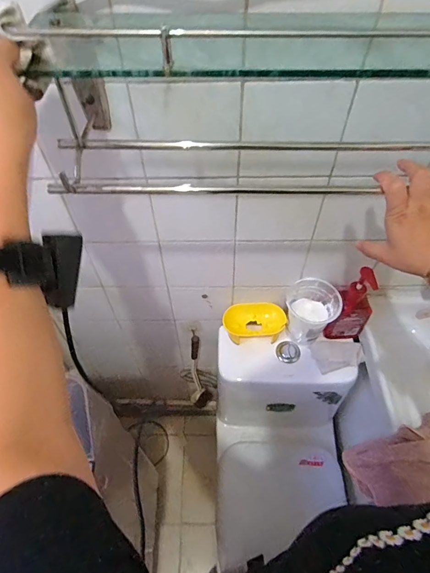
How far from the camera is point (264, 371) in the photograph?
89.6cm

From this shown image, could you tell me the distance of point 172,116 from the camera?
524 millimetres

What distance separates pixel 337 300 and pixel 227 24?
582mm

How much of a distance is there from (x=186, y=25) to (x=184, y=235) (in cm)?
36.2

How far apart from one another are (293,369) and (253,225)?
39.1cm

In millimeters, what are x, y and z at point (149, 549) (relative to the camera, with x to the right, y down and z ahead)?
(-218, 872, 1187)

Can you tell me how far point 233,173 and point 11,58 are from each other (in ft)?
1.142

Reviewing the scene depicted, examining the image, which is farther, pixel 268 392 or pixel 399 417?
pixel 268 392

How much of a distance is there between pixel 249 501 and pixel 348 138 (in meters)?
0.954

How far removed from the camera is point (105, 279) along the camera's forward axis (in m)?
0.831

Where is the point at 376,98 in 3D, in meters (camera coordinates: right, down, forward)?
(0.256, -0.299, 0.569)

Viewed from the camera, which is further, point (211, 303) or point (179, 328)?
point (179, 328)

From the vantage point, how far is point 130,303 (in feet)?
3.034

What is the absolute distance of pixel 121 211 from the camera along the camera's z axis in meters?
0.677

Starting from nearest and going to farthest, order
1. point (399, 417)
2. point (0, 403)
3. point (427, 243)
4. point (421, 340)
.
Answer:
point (0, 403), point (427, 243), point (399, 417), point (421, 340)

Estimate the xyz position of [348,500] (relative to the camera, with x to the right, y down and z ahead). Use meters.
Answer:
(0.372, 0.595, 0.998)

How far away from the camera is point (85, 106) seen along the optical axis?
1.620 ft

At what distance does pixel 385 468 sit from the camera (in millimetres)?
694

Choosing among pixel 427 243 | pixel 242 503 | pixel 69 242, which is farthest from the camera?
pixel 242 503

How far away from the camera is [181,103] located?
0.509 meters

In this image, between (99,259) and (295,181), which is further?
(99,259)

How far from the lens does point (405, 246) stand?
16.89 inches

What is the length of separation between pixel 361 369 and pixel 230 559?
23.27 inches
